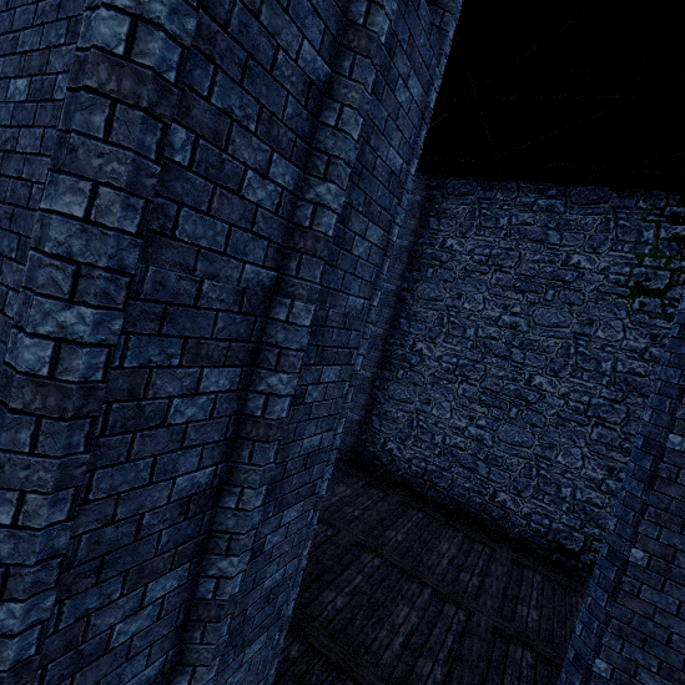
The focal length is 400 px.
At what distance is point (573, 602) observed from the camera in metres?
9.37

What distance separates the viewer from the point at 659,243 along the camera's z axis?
10098mm

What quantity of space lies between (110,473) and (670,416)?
606cm

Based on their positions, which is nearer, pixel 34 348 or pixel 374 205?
pixel 34 348

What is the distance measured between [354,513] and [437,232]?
8.69 meters

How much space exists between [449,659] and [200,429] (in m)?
6.64

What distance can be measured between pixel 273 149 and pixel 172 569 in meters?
2.98

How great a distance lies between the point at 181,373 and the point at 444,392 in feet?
36.1

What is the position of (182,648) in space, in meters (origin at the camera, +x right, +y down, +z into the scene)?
(-1.25, 2.38, 3.23)

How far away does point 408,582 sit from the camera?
837 cm

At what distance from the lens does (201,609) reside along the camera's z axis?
3.21 metres

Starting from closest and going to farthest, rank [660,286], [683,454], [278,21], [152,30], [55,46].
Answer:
[152,30] < [278,21] < [55,46] < [683,454] < [660,286]

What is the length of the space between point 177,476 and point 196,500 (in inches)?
13.5

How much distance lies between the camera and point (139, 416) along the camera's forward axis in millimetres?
2259

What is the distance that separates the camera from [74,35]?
8.18 ft

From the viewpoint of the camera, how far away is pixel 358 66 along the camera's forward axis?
2.82 m

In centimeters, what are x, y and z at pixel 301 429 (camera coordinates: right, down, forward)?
(-40, 83, 387)

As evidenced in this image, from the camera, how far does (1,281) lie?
2.78 m

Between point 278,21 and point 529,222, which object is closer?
point 278,21

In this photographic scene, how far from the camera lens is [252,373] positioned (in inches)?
118

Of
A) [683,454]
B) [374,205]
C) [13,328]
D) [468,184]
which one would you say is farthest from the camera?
[468,184]

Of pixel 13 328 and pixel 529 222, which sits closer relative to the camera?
pixel 13 328

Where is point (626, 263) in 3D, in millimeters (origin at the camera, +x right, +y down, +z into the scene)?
(7359, -2064, 10406)
